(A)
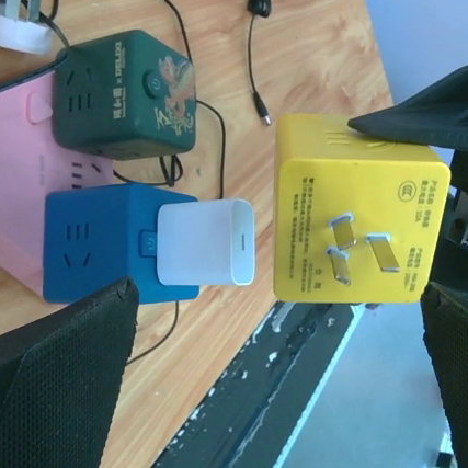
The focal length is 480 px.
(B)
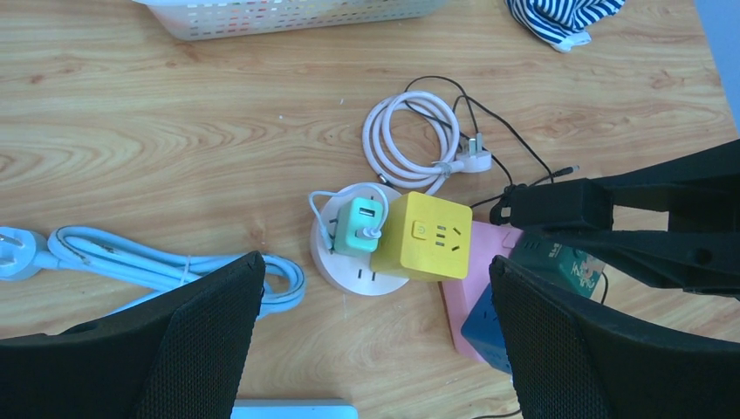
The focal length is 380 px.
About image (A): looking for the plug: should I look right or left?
Left
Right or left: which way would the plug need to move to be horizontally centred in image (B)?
Right
